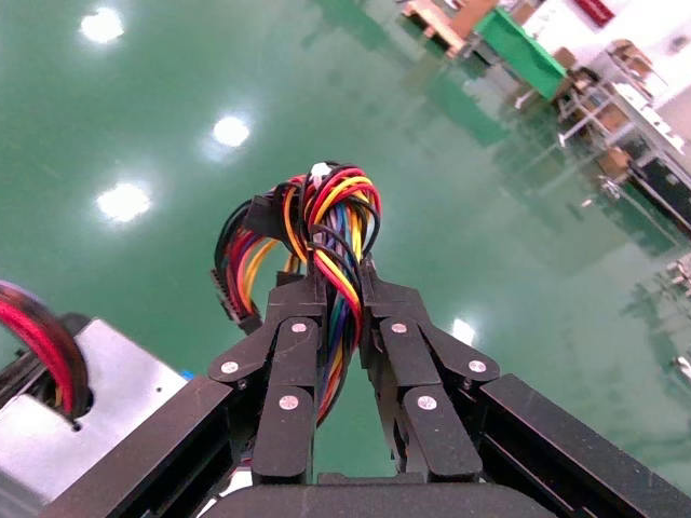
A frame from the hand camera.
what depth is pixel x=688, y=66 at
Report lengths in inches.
Around 214.0 inches.
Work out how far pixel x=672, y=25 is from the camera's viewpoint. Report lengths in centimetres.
About 528.6 centimetres.
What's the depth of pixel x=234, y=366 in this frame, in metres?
Around 0.102 metres.
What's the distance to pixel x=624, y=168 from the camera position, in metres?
I'd say 5.229 metres.
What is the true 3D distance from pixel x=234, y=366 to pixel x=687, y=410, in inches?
About 161.9 inches.
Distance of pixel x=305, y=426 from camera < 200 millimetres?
Yes
